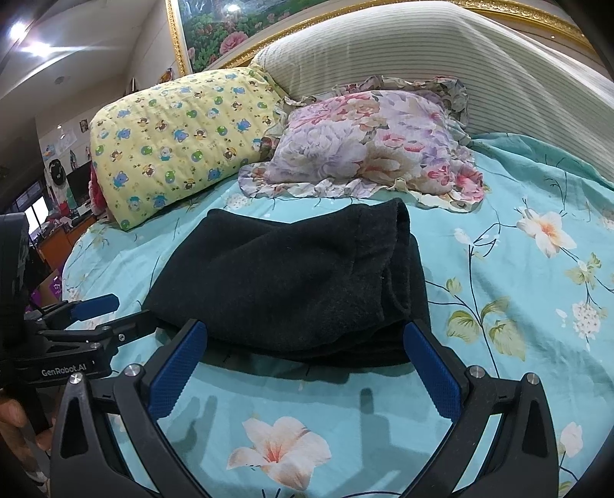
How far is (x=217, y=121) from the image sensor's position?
1.535 feet

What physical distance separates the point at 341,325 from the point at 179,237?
14.52 inches

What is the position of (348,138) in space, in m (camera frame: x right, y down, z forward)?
(0.077, -0.202, 0.379)

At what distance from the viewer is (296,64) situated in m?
0.467

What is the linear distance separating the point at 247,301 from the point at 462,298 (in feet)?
0.615

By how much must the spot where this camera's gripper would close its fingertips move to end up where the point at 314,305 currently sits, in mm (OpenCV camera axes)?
(6, -2, 21)

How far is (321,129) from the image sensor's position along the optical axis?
1.383ft

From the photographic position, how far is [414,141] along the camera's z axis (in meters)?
0.328

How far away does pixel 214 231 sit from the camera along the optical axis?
248mm

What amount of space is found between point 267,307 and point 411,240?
134mm

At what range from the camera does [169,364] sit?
0.242ft

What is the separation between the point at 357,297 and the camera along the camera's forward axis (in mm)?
132

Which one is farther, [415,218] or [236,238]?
[415,218]

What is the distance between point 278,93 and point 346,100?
0.808 feet

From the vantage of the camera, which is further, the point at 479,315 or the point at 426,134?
the point at 426,134

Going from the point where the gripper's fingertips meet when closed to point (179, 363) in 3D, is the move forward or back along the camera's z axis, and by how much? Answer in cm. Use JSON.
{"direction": "back", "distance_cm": 4.7}

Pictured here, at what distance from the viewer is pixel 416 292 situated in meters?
0.152

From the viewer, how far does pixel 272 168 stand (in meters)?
0.474

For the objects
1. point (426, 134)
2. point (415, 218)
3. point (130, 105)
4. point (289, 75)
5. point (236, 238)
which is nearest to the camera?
point (236, 238)

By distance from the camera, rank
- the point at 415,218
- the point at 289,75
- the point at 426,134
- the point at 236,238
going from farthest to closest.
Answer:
the point at 289,75 > the point at 426,134 > the point at 415,218 > the point at 236,238

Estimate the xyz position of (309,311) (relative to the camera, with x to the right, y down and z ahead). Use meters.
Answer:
(0.003, 0.038, 0.151)

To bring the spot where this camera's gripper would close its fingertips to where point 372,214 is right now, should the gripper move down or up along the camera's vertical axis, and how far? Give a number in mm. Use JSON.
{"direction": "up", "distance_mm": 64}

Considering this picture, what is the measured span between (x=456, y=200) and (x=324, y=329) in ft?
0.951

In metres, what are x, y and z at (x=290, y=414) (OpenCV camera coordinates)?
(-0.010, 0.117, 0.140)

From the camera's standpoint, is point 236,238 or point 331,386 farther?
point 236,238

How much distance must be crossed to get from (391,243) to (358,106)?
36.9 cm

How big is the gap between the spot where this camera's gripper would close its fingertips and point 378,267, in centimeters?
5.1
